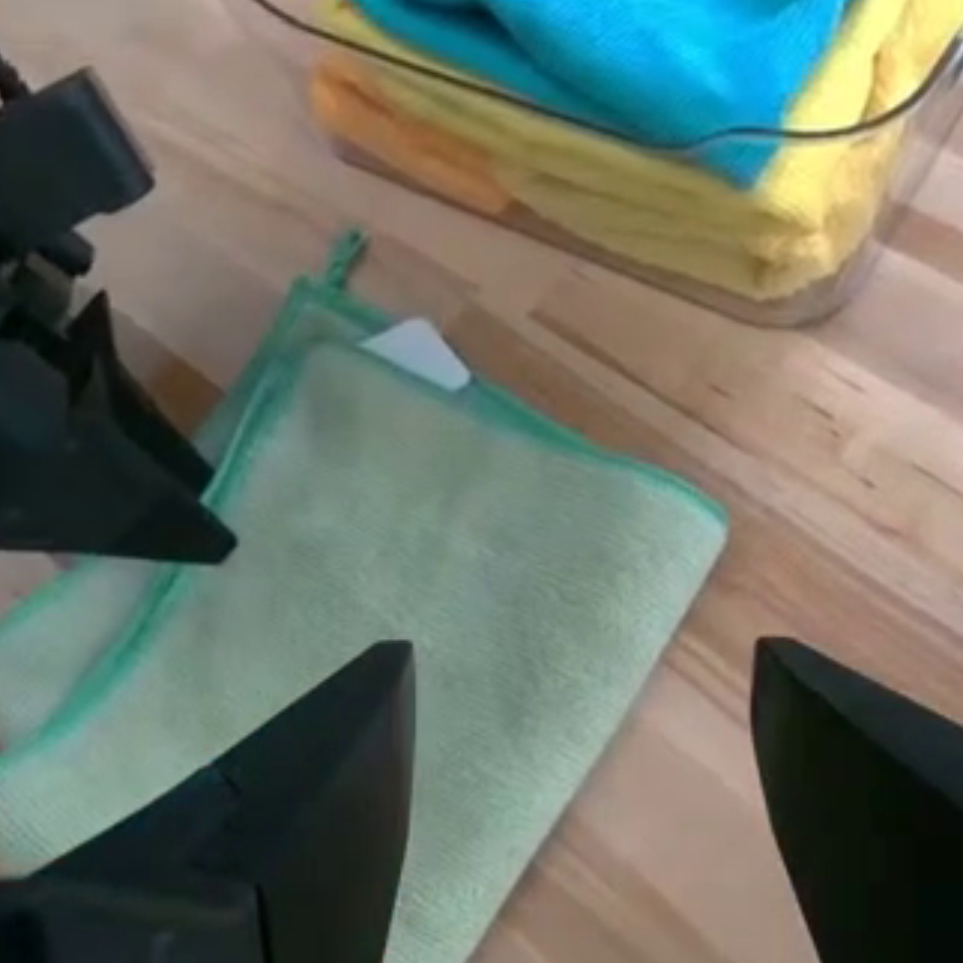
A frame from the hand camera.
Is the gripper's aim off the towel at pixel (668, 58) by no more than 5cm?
no
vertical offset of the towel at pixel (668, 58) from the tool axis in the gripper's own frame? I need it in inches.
Go 3in up.
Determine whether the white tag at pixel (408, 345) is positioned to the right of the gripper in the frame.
no
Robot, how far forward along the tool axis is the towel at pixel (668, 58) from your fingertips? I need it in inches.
Close to 7in.
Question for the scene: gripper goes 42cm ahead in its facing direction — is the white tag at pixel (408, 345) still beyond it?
no
